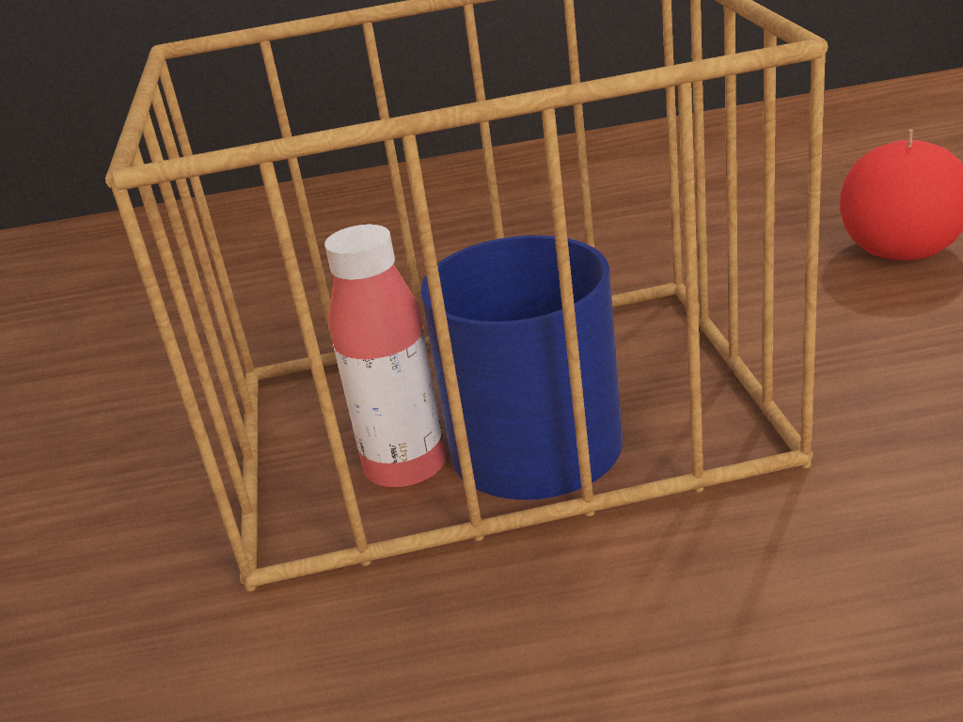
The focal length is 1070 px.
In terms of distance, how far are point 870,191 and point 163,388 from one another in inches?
17.20

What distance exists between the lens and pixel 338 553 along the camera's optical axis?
19.09 inches

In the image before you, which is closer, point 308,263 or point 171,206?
point 171,206

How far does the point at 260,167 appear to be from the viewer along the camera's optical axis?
1.275 ft

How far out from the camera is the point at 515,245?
1.759 feet

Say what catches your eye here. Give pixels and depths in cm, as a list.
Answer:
- bottle (383, 359): 49.6 cm

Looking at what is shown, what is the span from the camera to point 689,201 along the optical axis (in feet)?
1.39

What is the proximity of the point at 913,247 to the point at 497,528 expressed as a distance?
0.32m

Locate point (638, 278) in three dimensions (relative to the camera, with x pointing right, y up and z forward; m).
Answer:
(0.100, 0.053, 0.687)

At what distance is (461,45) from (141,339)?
0.49m

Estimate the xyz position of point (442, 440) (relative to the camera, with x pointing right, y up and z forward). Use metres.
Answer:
(-0.020, -0.040, 0.544)

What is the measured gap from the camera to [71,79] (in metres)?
1.01

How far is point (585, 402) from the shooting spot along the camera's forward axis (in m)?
0.49

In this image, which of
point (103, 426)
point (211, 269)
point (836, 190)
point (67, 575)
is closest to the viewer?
point (67, 575)

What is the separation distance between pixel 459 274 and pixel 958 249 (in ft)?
1.10

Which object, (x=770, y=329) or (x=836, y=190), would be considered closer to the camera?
(x=770, y=329)

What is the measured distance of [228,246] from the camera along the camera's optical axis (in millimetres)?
817

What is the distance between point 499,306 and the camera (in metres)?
0.55
